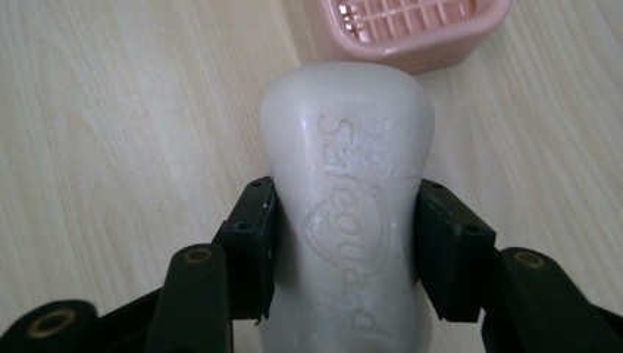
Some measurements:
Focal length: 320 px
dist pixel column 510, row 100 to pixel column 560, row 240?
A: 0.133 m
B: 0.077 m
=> B: 0.077 m
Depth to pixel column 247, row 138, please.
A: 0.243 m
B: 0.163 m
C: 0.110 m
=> B: 0.163 m
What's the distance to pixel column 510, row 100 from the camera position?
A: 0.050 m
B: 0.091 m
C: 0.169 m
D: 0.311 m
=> C: 0.169 m
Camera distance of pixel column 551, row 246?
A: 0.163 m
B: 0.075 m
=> A: 0.163 m
